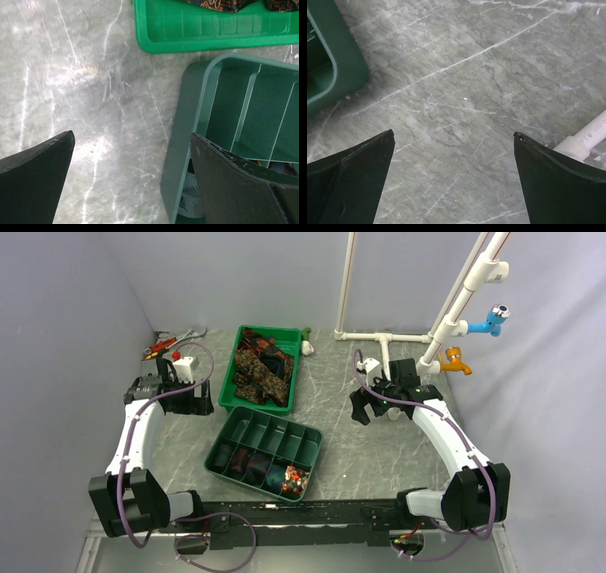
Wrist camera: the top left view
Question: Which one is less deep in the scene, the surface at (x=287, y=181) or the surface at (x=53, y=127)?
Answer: The surface at (x=287, y=181), it seems.

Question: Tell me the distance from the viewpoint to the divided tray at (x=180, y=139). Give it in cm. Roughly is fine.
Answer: Depth: 25 cm.

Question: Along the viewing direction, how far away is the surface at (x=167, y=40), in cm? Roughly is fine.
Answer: Depth: 27 cm.

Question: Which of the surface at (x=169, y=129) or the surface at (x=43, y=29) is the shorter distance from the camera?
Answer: That would be the surface at (x=43, y=29).

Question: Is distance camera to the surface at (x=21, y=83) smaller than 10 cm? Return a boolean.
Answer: false

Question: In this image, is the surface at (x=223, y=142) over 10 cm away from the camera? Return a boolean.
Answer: true

